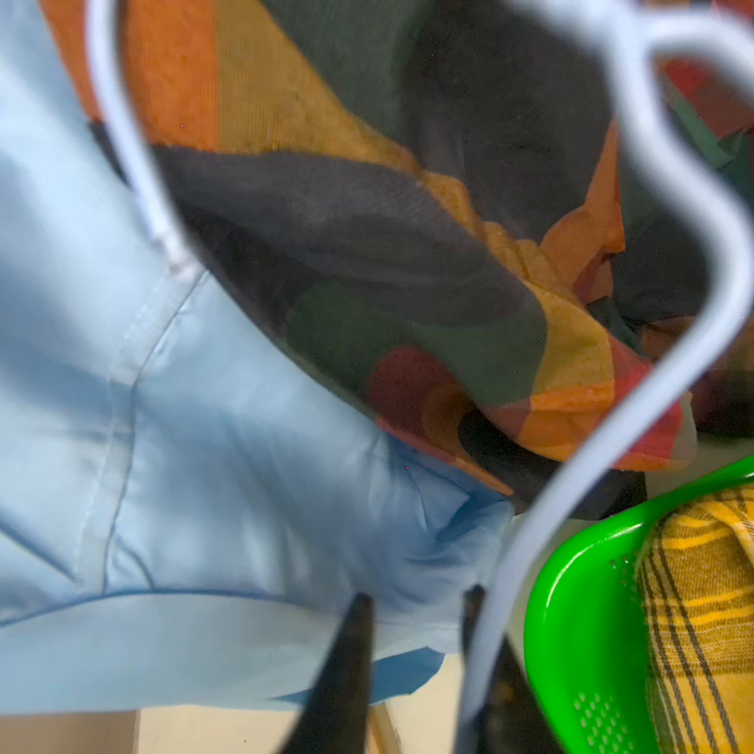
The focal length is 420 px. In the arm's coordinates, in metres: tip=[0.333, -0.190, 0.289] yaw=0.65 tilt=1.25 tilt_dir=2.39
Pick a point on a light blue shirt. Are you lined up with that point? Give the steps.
Light blue shirt: pixel (4, 391)
Spot straight below the gripper: (581, 707)
Offset right in the image ≈ -0.058 m
Offset up in the image ≈ 0.029 m
Image right, in the arm's axes = (cos(yaw), sin(yaw)) = (cos(0.65), sin(0.65)) = (0.796, 0.605)
Image up, in the arm's axes = (-sin(yaw), cos(yaw)) = (-0.605, 0.796)
Move = offset right * image right + offset up * image up = -0.058 * (0.796, 0.605) + 0.029 * (-0.605, 0.796) = (-0.064, -0.012) m
Target = tip + move = (0.333, -0.190) + (-0.064, -0.012) = (0.269, -0.202) m
Distance to move = sqrt((-0.064)^2 + (-0.012)^2) = 0.065 m
Lined up (within 0.02 m)? 0.065 >= 0.02, so no
